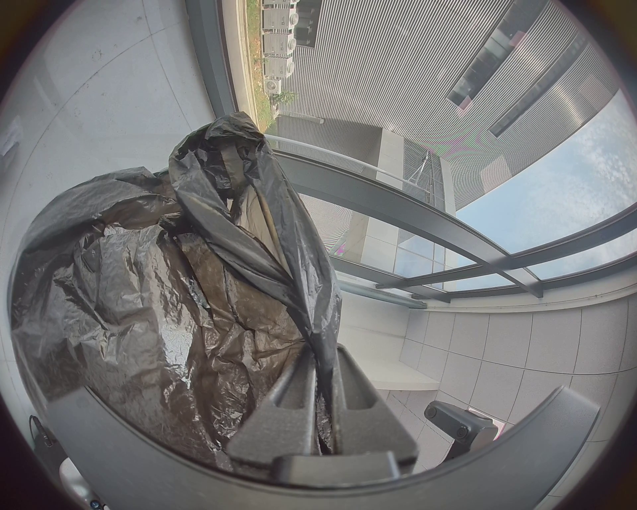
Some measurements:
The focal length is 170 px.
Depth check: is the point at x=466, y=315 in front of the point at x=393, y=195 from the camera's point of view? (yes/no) No.
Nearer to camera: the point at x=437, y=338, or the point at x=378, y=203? For the point at x=437, y=338 versus the point at x=378, y=203, closer to the camera is the point at x=378, y=203.
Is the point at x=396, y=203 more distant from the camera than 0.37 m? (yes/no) Yes.
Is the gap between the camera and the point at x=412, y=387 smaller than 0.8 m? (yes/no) No.
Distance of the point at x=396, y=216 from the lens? From the lens, the point at x=396, y=216 is about 0.800 m away.
